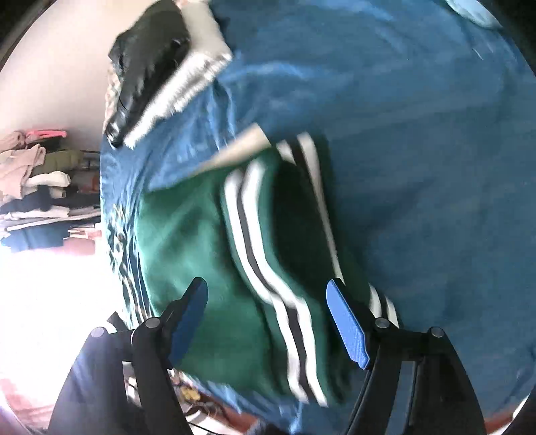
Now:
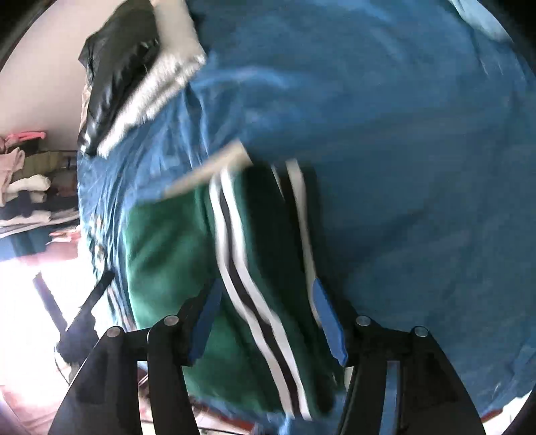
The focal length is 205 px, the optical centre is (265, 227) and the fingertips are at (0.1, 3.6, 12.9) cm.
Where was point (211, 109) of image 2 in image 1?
[238, 99]
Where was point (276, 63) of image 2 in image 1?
[296, 58]
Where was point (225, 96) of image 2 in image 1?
[251, 87]
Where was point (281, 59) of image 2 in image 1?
[299, 54]
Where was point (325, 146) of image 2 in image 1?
[339, 126]
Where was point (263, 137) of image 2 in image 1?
[283, 121]
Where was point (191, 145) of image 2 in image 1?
[218, 131]
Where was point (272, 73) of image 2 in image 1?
[292, 67]
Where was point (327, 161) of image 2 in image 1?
[340, 139]
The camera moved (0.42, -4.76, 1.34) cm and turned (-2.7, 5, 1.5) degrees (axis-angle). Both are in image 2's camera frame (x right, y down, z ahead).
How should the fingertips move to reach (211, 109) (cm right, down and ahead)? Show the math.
Match in image 1: (238, 99)
Lens distortion: too large to triangulate
Estimated depth ≈ 25.5 cm
Right of the camera ≈ -7.9 cm
Down from the camera ≈ -17.2 cm
From the fingertips = (right, down, depth) - fingertips = (-7.9, -17.2, 25.5) - (0.1, 3.6, 12.9) = (-8.0, -20.8, 12.6) cm
Would closing now pinch that exact spot? no
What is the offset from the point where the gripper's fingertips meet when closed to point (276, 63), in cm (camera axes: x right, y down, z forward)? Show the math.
Match in image 1: (296, 58)
Lens distortion: too large to triangulate
Estimated depth ≈ 20.2 cm
Right of the camera ≈ 1.5 cm
Down from the camera ≈ -21.4 cm
From the fingertips = (right, down, depth) - fingertips = (1.5, -21.4, 20.2) - (0.1, 3.6, 12.9) = (1.4, -25.0, 7.3) cm
Would closing now pinch that exact spot? no
